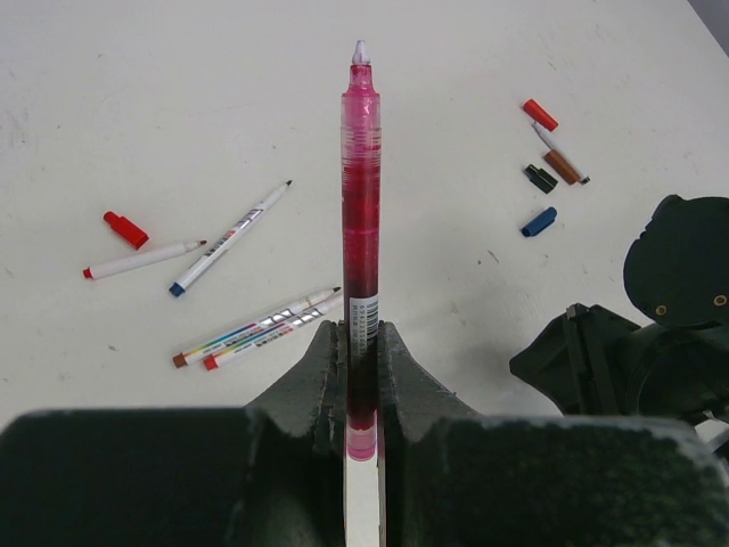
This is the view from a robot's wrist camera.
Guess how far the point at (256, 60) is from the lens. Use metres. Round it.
0.42 m.
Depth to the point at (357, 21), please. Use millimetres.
465 mm.
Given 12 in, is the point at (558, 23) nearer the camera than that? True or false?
False.
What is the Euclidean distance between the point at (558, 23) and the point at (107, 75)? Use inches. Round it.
20 in.
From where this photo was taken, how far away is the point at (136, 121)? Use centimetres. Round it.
37 cm.
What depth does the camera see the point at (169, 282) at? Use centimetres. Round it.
34 cm.
